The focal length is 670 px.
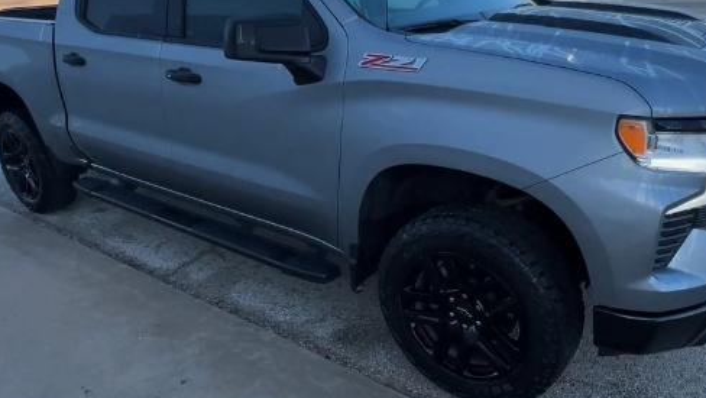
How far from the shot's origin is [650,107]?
78.8 inches

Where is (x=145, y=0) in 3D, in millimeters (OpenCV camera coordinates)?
(-1094, -1047, 3518)

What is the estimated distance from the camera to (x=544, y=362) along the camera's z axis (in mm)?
2406

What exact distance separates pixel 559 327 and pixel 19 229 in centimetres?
393

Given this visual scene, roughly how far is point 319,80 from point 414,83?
1.46ft

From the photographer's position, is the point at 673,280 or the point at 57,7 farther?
the point at 57,7

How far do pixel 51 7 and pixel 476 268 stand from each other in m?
4.38

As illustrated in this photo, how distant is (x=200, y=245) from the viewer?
4.32 meters

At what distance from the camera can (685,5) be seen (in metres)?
16.7

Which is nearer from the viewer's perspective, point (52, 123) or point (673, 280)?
point (673, 280)

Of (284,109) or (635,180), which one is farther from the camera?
(284,109)

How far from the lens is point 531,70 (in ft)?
7.17

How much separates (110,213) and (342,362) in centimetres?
262

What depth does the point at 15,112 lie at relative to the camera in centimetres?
482

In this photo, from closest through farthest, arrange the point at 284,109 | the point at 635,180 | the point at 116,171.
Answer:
1. the point at 635,180
2. the point at 284,109
3. the point at 116,171

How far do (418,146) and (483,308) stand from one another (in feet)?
2.16

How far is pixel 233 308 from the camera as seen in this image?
356 centimetres

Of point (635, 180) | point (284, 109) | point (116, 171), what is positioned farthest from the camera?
point (116, 171)

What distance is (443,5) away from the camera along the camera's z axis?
3053 mm

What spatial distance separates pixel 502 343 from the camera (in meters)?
2.52

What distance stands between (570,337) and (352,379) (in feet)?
3.26

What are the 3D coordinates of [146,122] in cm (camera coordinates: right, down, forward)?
(-110, -41, 357)

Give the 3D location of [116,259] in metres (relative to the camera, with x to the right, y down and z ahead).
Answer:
(-1.47, 0.37, 4.19)
